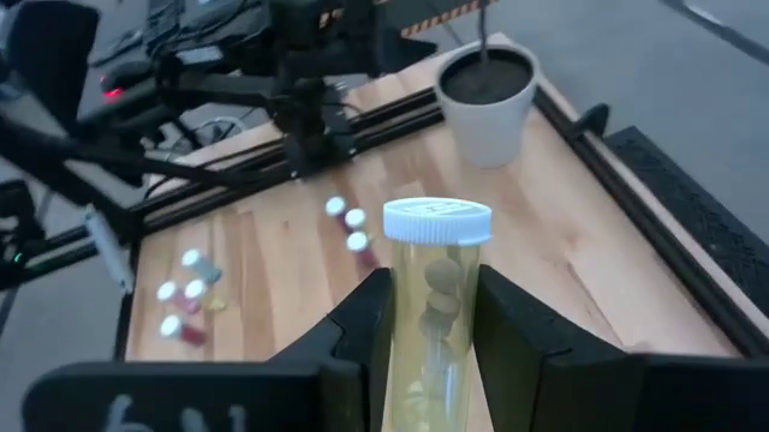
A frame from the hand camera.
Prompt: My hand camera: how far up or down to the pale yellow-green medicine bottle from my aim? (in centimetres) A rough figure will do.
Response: up by 2

